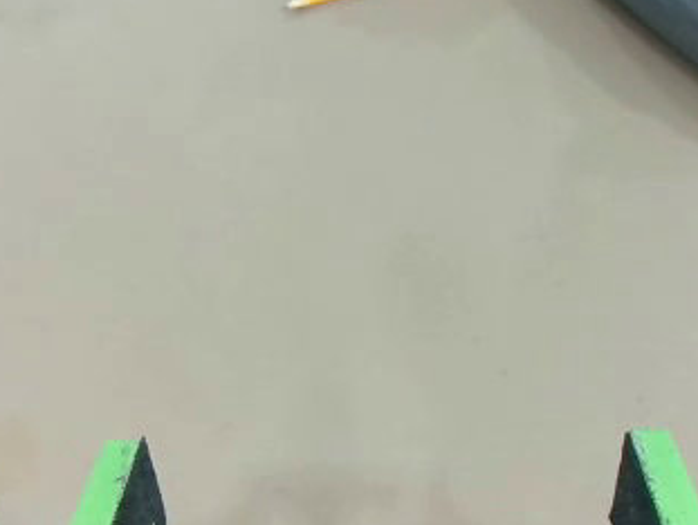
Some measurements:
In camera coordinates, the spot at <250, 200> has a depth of 512 mm.
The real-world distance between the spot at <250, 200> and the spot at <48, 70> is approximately 179 mm.
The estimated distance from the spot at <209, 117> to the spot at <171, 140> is 30 mm.
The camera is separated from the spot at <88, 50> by 545 mm.
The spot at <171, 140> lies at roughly 524 mm from the camera.
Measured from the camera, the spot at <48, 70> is 538 mm away.
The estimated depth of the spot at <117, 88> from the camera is 535 mm.
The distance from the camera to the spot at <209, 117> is 531 mm.
